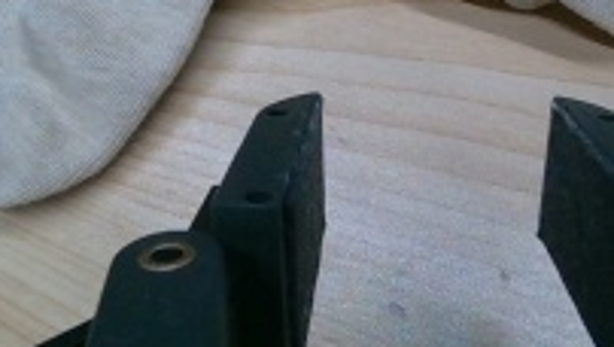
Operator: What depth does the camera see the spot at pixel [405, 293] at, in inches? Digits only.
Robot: 5.1
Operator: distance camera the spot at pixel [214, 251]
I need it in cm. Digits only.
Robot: 7.0
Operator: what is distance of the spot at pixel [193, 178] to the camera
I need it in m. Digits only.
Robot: 0.149
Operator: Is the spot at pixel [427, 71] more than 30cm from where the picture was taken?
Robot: No
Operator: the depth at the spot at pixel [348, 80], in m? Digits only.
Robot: 0.159
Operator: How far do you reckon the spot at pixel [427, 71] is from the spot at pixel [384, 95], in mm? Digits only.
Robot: 13
